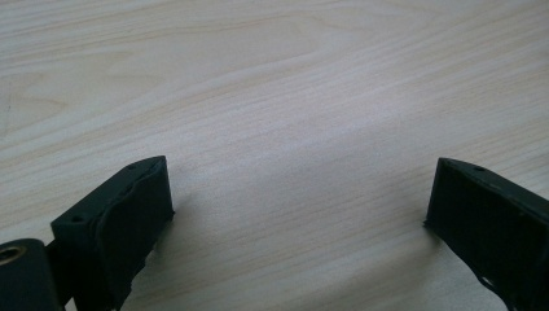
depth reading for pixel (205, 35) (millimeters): 139
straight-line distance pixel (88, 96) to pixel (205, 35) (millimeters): 61
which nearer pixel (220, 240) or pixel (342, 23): pixel (220, 240)
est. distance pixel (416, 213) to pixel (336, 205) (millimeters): 28
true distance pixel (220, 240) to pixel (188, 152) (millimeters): 37
